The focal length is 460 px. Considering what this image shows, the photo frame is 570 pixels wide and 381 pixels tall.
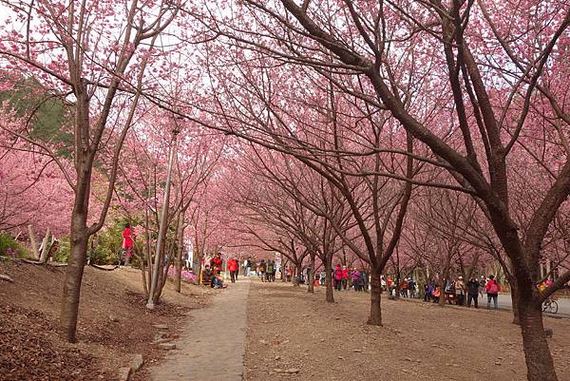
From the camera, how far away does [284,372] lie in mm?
6152

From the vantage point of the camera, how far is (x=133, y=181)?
15.1 m

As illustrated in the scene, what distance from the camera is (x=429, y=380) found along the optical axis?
607cm

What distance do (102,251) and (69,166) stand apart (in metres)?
5.18

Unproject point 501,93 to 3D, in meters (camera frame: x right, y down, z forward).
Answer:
(4.38, -1.96, 9.41)

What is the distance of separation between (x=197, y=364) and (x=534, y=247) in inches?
184

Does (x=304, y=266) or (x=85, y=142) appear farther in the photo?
(x=304, y=266)

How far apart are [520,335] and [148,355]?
343 inches

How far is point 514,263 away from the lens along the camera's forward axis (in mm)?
4867

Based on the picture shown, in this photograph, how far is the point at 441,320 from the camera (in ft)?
41.6

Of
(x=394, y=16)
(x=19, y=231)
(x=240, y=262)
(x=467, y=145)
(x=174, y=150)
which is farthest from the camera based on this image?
(x=240, y=262)

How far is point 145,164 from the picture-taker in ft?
52.2

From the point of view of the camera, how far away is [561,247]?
20.7m

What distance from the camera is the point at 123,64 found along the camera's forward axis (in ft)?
24.0

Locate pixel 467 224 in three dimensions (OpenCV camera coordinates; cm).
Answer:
(556, 104, 1411)

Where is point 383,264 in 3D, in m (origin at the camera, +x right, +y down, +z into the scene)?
(1.99, 1.50, 9.41)

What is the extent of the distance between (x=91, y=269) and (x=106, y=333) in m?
7.24

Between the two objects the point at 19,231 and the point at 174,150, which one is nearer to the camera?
the point at 174,150

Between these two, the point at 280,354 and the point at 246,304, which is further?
the point at 246,304

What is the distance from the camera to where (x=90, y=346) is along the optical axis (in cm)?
671

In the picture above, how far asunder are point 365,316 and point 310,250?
5.30m

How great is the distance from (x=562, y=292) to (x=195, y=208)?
3458 cm

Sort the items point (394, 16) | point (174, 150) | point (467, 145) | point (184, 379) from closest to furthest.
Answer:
1. point (467, 145)
2. point (184, 379)
3. point (394, 16)
4. point (174, 150)
